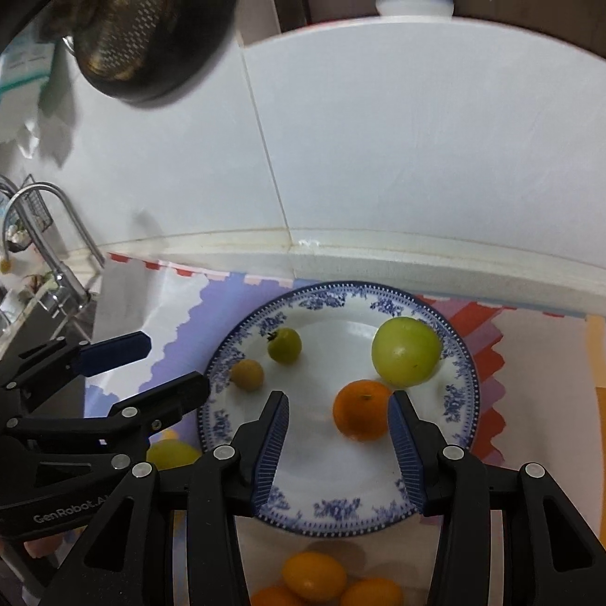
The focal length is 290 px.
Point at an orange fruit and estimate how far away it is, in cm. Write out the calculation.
Location: (361, 404)
Edges: (358, 440), (363, 379)
Apparent size = √((363 − 358)² + (440 − 379)²) = 61 px
True size ≈ 3.9 cm
Depth = focal length × true size / apparent size = 290 × 3.9 / 61 = 18.5 cm
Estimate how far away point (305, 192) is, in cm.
23.6
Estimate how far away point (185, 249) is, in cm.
32.7
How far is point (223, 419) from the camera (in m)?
0.20
